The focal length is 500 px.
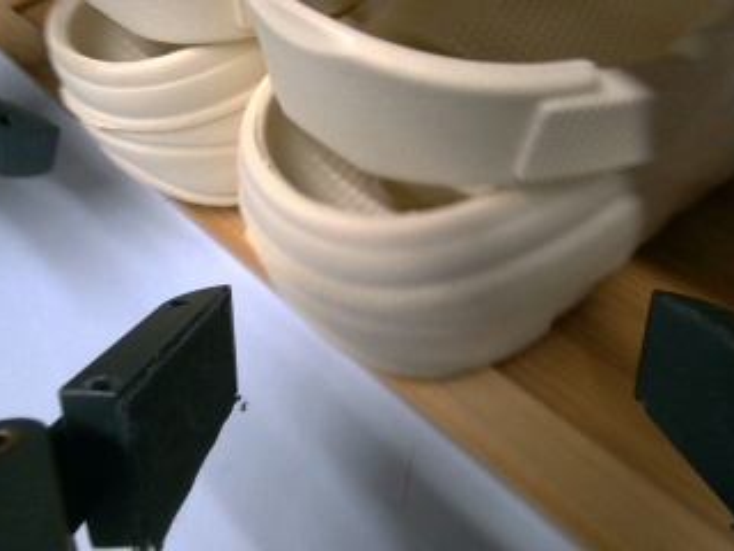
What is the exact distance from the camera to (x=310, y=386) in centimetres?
14.2

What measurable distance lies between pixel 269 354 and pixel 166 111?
79 millimetres

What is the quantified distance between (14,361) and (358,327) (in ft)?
0.387

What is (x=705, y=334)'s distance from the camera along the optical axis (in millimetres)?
75

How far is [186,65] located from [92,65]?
0.028 meters

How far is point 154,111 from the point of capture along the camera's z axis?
0.497ft

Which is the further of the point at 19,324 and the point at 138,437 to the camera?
the point at 19,324

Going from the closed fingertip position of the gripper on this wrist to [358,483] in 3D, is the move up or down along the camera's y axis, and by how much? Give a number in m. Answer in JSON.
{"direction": "down", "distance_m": 0.046}

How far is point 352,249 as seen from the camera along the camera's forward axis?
10.6 cm

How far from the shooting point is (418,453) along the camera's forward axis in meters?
0.127

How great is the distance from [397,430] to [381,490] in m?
0.015

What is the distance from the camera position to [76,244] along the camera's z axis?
185mm

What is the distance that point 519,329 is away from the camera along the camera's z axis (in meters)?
0.125

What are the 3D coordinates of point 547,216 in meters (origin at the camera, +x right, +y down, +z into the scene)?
(0.038, -0.012, 0.103)

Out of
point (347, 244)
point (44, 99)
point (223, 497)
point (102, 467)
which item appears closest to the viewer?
point (102, 467)

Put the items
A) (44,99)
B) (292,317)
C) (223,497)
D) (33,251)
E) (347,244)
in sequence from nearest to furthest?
(347,244) < (223,497) < (292,317) < (33,251) < (44,99)

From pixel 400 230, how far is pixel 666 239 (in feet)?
0.309

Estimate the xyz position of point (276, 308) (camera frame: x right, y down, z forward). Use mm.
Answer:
(-28, 10, 157)

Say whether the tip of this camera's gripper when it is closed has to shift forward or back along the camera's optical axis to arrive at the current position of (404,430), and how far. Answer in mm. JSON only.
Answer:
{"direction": "forward", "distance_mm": 19}

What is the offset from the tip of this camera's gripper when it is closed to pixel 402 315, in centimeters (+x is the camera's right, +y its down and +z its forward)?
(-0.5, 0.3, 0.1)

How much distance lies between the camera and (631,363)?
127 millimetres

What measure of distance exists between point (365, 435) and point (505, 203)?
0.234 feet

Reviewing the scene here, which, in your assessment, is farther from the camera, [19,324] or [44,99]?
[44,99]

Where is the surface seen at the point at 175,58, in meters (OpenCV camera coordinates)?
(-0.054, -0.061, 0.143)

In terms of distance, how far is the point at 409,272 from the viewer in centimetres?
10.5

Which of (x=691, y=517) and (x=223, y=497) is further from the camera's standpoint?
(x=223, y=497)

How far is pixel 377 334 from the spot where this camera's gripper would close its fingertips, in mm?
16
